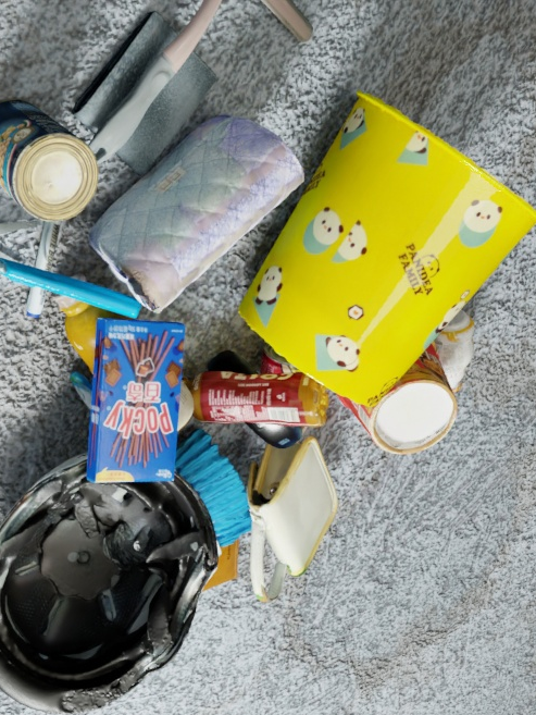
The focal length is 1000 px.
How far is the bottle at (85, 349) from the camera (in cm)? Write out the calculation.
Edge pixels: (53, 297), (187, 424)
True size ≈ 18.5 cm
Apparent size = √((187 - 53)² + (424 - 297)²) = 185 px
Distance from the camera = focal length · true size / apparent size = 1000 · 18.5 / 185 = 100.0 cm
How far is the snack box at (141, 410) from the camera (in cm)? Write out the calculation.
Edge pixels: (141, 320), (130, 481)
True size ≈ 15.6 cm
Apparent size = √((141 - 130)² + (481 - 320)²) = 161 px
Distance from the camera = focal length · true size / apparent size = 1000 · 15.6 / 161 = 96.9 cm
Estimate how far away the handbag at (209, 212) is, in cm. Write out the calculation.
Edge pixels: (116, 278), (274, 134)
True size ≈ 20.0 cm
Apparent size = √((274 - 116)² + (278 - 134)²) = 214 px
Distance from the camera = focal length · true size / apparent size = 1000 · 20.0 / 214 = 93.5 cm
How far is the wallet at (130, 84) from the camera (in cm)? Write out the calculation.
Edge pixels: (220, 1), (96, 155)
True size ≈ 18.3 cm
Apparent size = √((220 - 96)² + (155 - 1)²) = 198 px
Distance from the camera = focal length · true size / apparent size = 1000 · 18.3 / 198 = 92.4 cm
